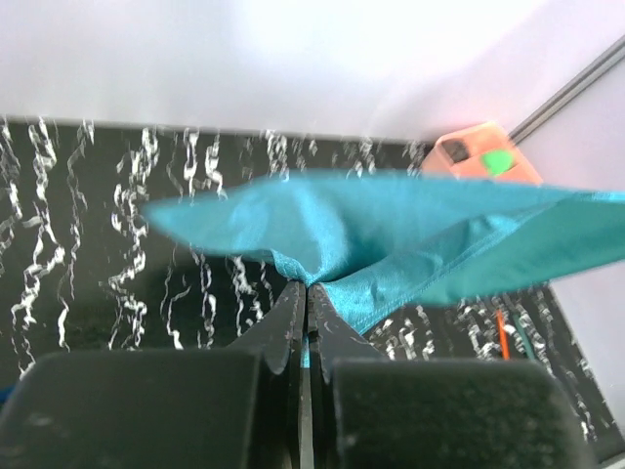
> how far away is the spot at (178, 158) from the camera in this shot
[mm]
674
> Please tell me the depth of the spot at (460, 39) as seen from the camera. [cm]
65.6
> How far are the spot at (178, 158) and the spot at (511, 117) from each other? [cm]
77.2
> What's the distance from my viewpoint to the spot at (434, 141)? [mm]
944
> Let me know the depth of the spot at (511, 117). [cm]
91.3
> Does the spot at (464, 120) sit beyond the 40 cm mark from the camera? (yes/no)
Yes
